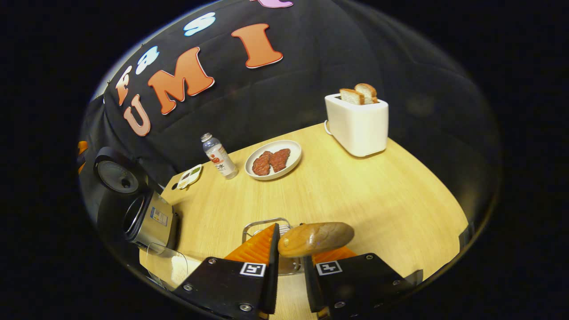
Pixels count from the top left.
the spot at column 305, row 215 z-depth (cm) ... 27.0
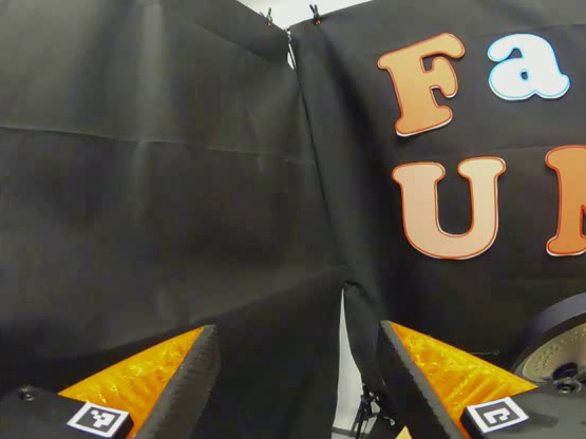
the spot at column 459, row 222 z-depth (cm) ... 88.2
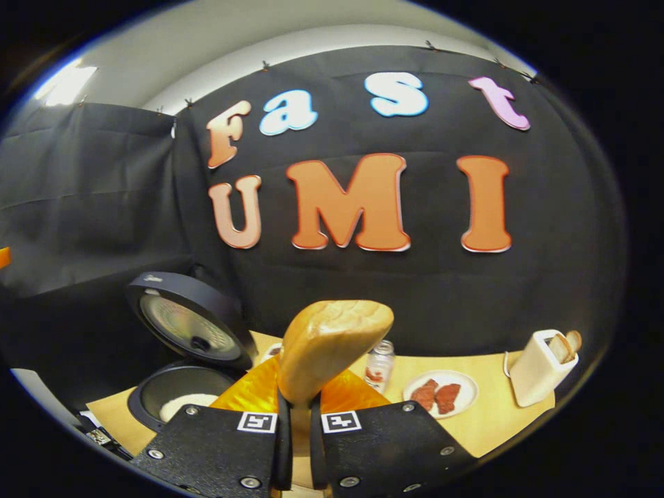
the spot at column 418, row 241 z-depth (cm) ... 57.4
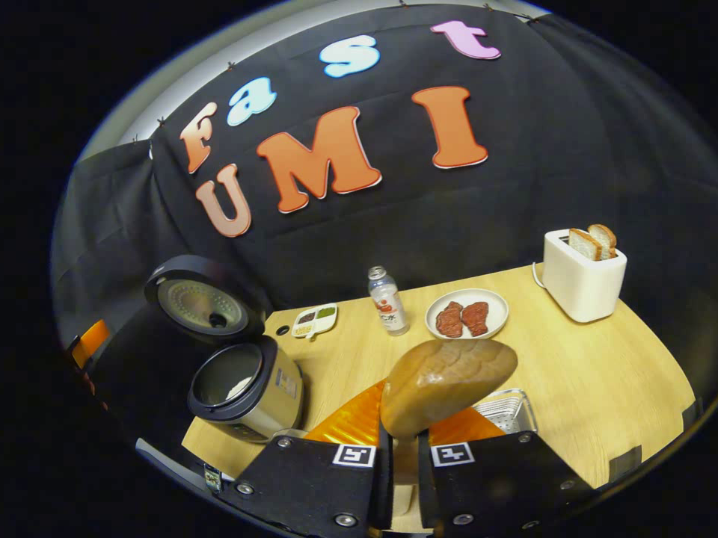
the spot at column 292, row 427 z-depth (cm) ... 32.0
